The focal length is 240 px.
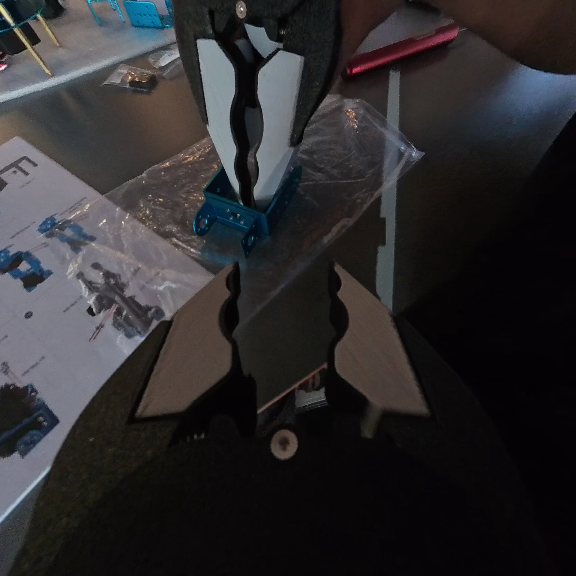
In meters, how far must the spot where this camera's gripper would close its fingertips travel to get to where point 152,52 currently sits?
0.38

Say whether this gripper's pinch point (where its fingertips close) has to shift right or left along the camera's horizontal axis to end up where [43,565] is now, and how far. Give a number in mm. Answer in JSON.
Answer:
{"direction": "left", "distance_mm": 40}

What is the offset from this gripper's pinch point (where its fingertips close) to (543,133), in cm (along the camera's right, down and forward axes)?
(25.6, -14.0, 9.0)

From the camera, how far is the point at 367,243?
193mm

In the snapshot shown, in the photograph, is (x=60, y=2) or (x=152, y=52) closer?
(x=152, y=52)

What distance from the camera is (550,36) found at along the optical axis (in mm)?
167

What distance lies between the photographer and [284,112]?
139 millimetres

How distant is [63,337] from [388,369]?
0.20m

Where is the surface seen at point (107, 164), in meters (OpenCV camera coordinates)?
(-0.174, -0.119, 0.233)

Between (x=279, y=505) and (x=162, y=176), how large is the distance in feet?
0.85

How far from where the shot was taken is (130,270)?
0.18m

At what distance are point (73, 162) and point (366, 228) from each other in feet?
0.94

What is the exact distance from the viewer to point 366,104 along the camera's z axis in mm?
266

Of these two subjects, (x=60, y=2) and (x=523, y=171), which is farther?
(x=60, y=2)

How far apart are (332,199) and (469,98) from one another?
0.711ft

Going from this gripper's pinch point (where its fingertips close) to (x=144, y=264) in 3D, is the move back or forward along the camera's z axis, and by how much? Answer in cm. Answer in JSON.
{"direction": "forward", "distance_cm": 3.4}

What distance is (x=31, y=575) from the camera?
1.52 inches

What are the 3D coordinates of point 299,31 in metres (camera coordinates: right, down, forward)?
(0.006, -0.123, 0.116)

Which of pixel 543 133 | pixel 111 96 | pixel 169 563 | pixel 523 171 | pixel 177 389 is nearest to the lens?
pixel 169 563

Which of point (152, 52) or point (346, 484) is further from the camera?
point (152, 52)

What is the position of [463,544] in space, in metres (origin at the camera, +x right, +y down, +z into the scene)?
(0.029, 0.042, 0.039)

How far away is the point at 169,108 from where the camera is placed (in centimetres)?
26.8

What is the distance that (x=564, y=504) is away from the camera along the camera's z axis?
124 mm

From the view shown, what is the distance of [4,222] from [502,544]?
1.102 ft

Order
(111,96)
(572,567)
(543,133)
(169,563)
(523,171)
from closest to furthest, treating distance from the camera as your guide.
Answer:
(169,563) < (572,567) < (523,171) < (543,133) < (111,96)

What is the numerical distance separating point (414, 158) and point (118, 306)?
0.28 metres

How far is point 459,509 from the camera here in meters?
0.04
